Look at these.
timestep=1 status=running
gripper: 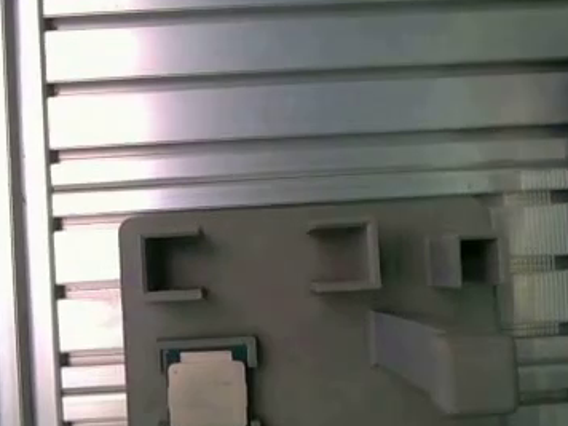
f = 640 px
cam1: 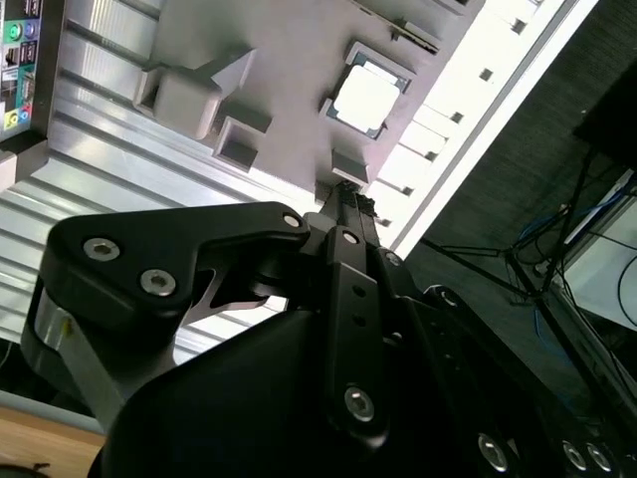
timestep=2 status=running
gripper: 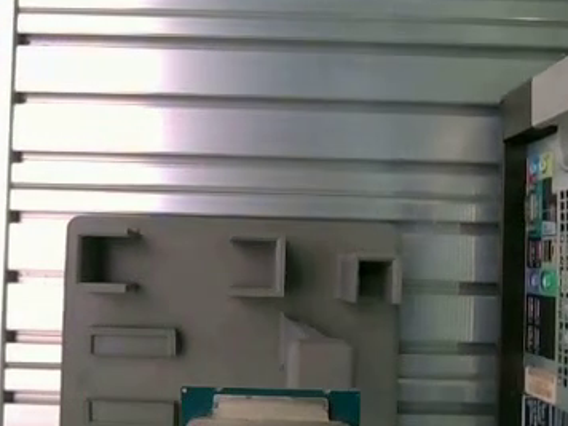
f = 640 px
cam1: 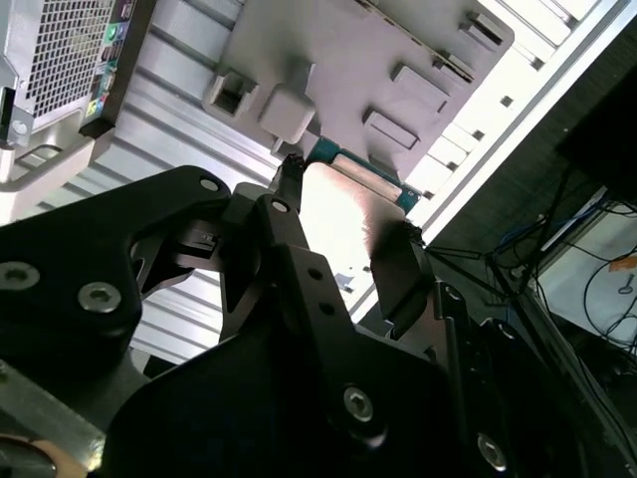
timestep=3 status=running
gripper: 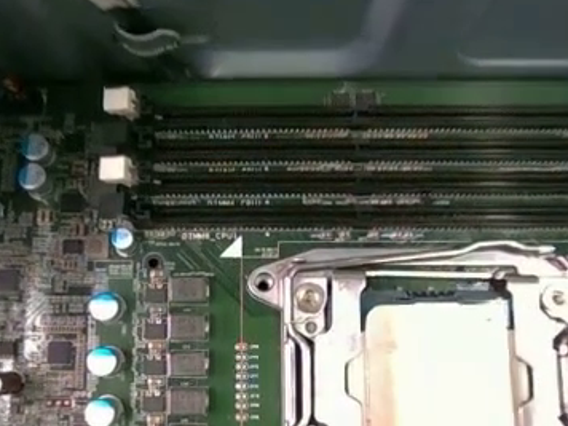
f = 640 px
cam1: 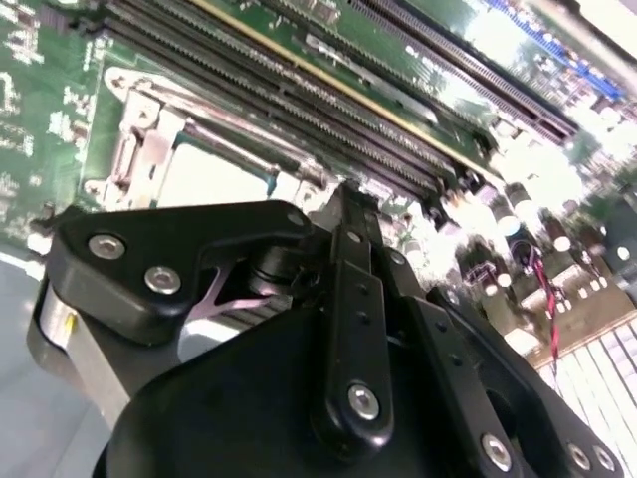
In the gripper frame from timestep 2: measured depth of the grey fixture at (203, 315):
40.6 cm
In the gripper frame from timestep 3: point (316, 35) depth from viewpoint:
18.2 cm
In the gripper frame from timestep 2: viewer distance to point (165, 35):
42.6 cm
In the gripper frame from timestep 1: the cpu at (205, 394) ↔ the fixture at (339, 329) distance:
8.6 cm
